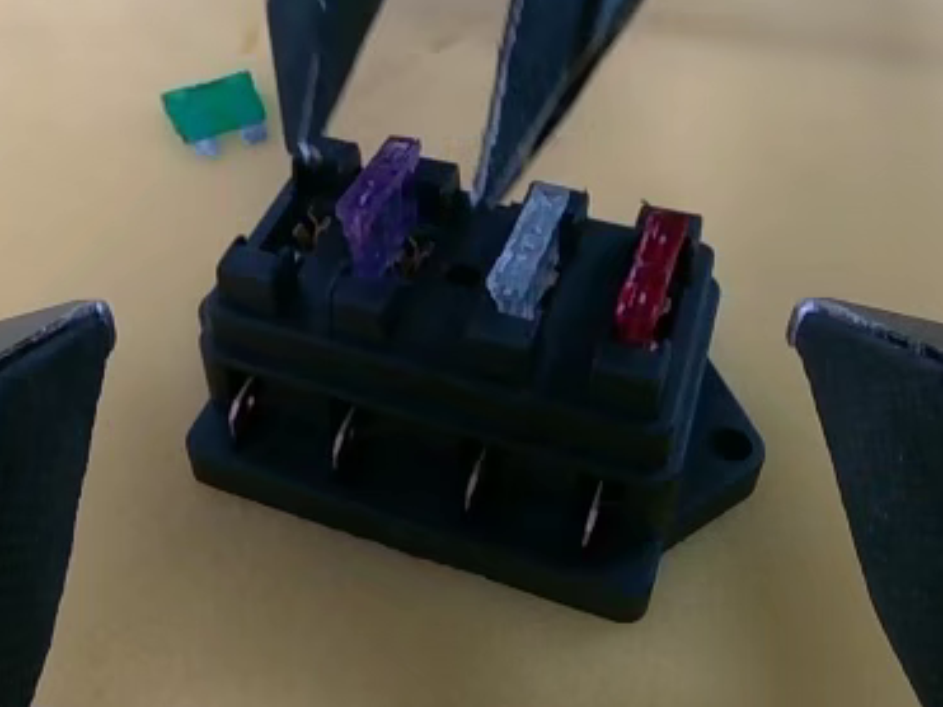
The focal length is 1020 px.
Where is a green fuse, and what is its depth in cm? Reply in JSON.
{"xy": [214, 110], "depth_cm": 20.0}
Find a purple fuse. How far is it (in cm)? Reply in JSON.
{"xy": [379, 202], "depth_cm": 12.8}
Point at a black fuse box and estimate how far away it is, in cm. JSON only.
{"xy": [461, 410], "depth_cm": 12.2}
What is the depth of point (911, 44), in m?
0.213
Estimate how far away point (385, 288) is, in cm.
12.5
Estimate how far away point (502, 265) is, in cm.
12.4
